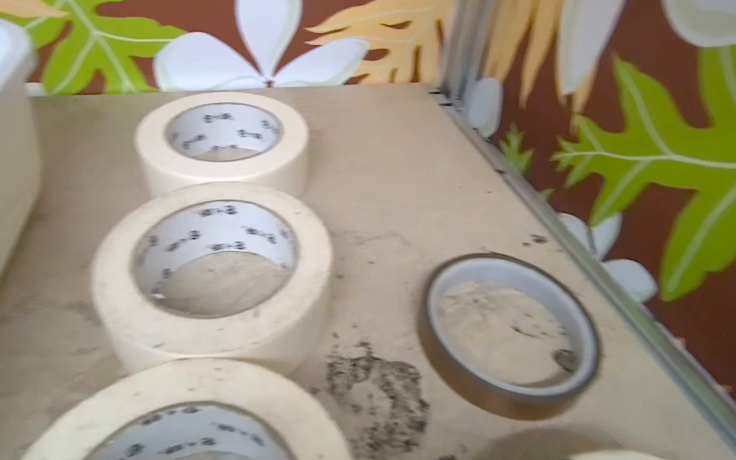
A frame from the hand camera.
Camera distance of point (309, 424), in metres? 0.150 m.
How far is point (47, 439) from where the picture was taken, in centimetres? It's 13.1 cm away.
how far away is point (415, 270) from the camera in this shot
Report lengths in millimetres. Around 267 mm.
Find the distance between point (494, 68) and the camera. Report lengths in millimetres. Somewhere near 495 mm.
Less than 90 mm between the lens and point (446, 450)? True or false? false
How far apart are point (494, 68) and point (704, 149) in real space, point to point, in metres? Just about 0.245 m.
